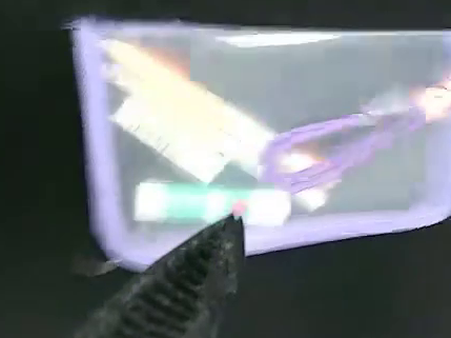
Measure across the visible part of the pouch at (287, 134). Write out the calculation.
Actual size ≈ 13.4 cm
Endpoints: (284, 248), (290, 28)
Size in pixels = √((290 − 284)² + (248 − 28)²) = 220 px
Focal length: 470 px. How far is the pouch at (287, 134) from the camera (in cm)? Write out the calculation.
Distance = focal length × actual size / size in pixels = 470 × 13.4 / 220 = 28.6 cm
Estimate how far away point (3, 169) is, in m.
0.246
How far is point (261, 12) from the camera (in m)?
0.273
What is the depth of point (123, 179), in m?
0.264
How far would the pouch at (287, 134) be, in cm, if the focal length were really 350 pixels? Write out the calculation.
Distance = focal length × actual size / size in pixels = 350 × 13.4 / 220 = 21.3 cm
